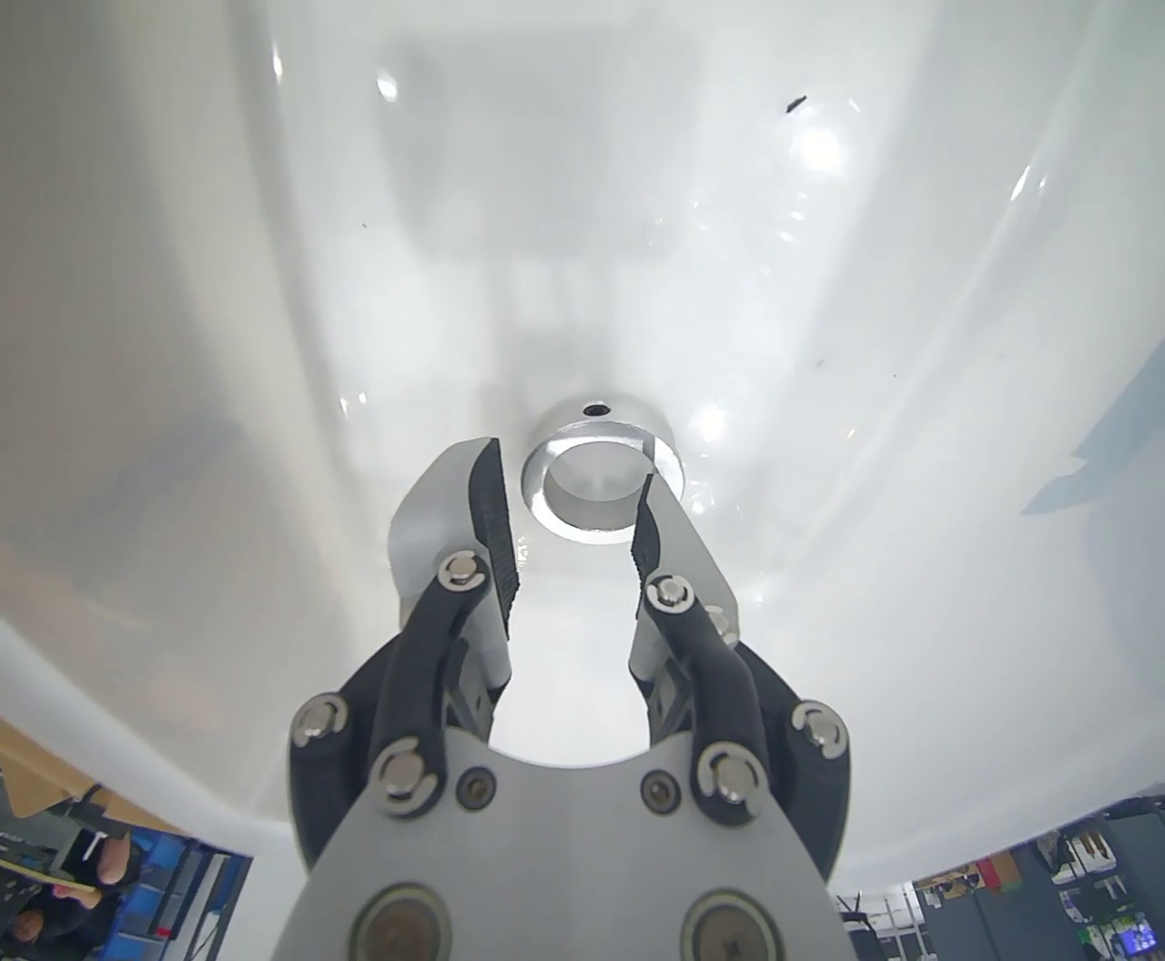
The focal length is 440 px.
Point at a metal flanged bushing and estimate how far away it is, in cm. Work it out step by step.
Position in the image: (592, 459)
Endpoints: (521, 481), (679, 459)
Span in the image = √((679 − 521)² + (481 − 459)²) = 160 px
True span ≈ 5.1 cm
Depth = focal length × true span ÷ span in the image = 440 × 5.1 ÷ 160 = 14.0 cm
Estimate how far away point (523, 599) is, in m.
0.194
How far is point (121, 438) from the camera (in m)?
0.101
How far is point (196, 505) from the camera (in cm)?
12.5
